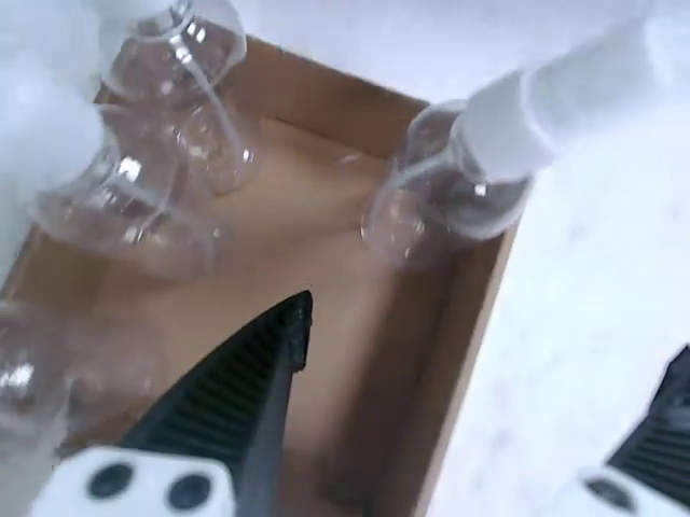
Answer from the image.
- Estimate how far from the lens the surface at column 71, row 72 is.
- About 23.9 cm
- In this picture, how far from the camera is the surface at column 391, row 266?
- About 22.5 cm
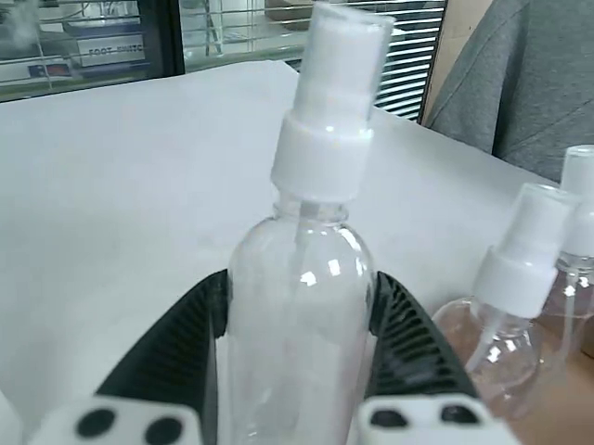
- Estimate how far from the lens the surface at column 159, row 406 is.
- About 7.4 cm
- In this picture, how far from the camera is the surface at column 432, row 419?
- About 7.4 cm
